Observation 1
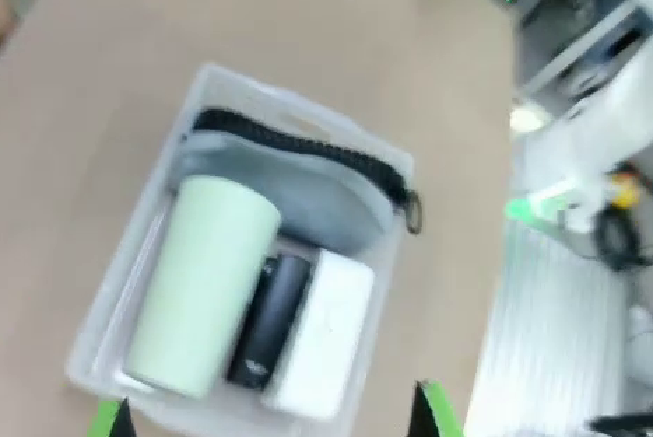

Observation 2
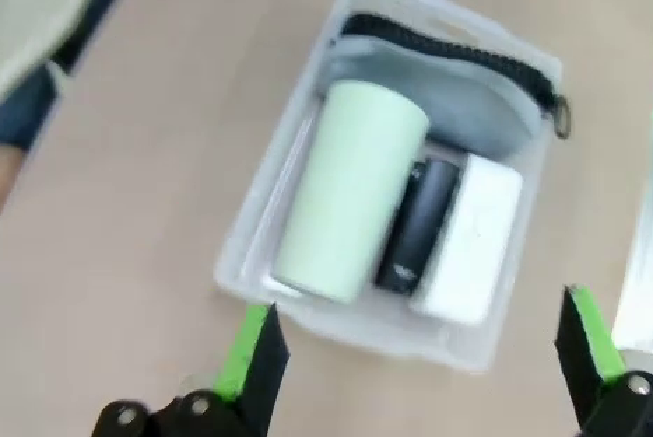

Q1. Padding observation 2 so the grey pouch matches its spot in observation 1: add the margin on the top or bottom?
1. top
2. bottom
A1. 1.

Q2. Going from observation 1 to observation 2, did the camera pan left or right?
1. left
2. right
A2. 1.

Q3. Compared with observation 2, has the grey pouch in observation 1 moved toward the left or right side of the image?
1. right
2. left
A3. 2.

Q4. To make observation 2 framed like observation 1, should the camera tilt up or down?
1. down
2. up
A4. 2.

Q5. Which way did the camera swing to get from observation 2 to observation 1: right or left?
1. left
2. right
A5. 2.

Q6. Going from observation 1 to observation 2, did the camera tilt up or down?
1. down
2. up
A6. 1.

